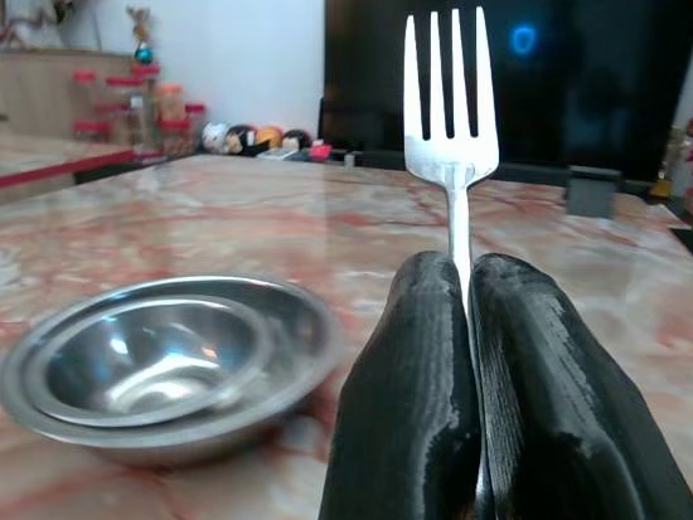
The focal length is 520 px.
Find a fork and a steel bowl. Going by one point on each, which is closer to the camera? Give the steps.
Fork: pixel (458, 163), depth ~ 12.0 cm
Steel bowl: pixel (159, 359), depth ~ 28.5 cm
Compare the depths: 12.0 < 28.5
Answer: fork
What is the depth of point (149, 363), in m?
0.283
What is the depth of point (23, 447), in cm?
25.0
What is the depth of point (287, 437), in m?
0.262
